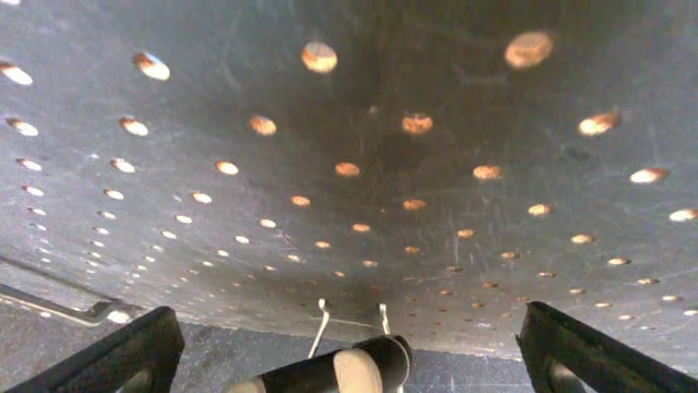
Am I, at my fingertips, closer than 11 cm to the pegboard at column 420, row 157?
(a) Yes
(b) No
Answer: (a)
